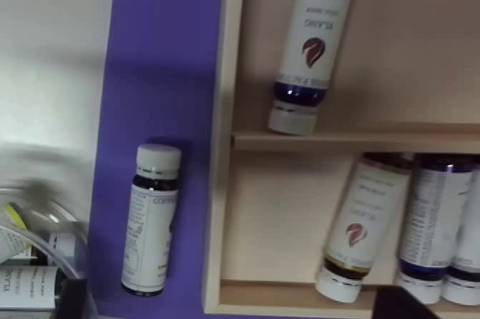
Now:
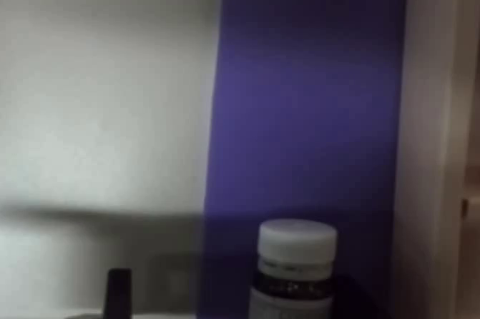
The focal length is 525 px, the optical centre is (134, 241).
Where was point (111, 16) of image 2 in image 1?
[45, 8]
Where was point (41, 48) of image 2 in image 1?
[2, 24]
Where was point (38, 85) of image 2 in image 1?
out of view
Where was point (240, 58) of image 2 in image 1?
[122, 42]
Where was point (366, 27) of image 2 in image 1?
[197, 30]
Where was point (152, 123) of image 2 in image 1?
[68, 77]
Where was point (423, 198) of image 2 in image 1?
[215, 135]
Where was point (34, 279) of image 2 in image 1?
out of view
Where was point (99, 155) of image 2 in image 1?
[35, 94]
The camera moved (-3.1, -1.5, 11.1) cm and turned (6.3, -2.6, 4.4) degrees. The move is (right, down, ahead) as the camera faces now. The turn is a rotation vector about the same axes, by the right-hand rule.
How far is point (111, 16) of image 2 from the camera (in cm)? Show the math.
Match in image 1: (45, 8)
Lens distortion: small
With the camera's turn undone = (45, 8) rotated by (-6.3, 2.6, -4.4) degrees = (58, 82)
Parallax in y = 82 − 16 = 66 px
Pixels from centre = 82 − 241 = -159 px
Depth = (focal length × move down − pixels from centre × move ahead) ÷ parallax = (525 × (-1.5) − (-159) × 11.1) ÷ 66 = (-787.5 − (-1764.9)) ÷ 66 = 977.4 ÷ 66 = 14.8 cm
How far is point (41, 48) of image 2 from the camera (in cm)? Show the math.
Match in image 1: (2, 24)
Lens distortion: small
With the camera's turn undone = (2, 24) rotated by (-6.3, 2.6, -4.4) degrees = (18, 100)
Parallax in y = 100 − 48 = 52 px
Pixels from centre = 100 − 241 = -141 px
Depth = (focal length × move down − pixels from centre × move ahead) ÷ parallax = (525 × (-1.5) − (-141) × 11.1) ÷ 52 = (-787.5 − (-1565.1)) ÷ 52 = 777.6 ÷ 52 = 15.0 cm
